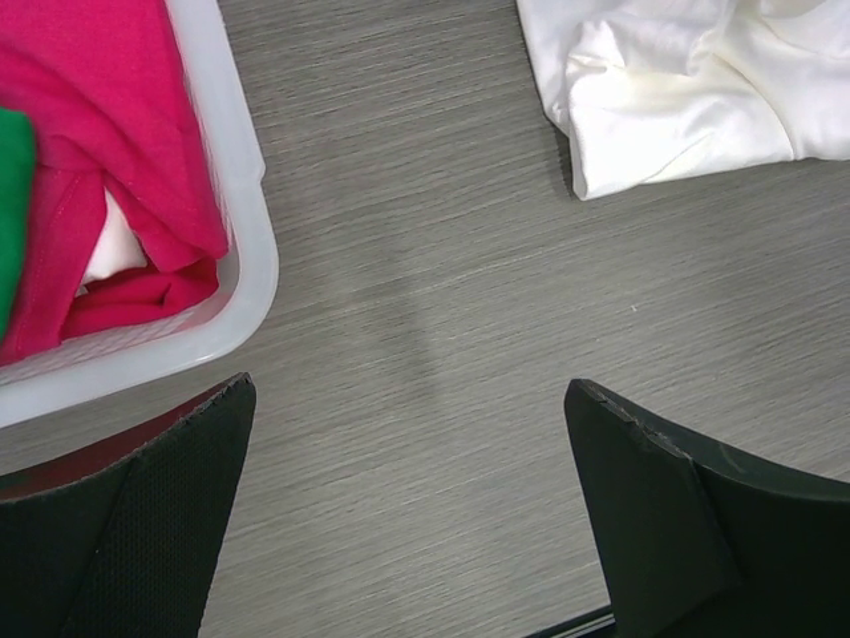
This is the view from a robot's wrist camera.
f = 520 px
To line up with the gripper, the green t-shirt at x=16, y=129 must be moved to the right in this image.
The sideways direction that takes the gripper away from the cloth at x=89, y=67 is right.
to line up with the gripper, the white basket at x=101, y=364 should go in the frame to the right.
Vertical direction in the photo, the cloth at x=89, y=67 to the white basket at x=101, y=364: down.
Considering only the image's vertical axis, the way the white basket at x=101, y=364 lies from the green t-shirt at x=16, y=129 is down.
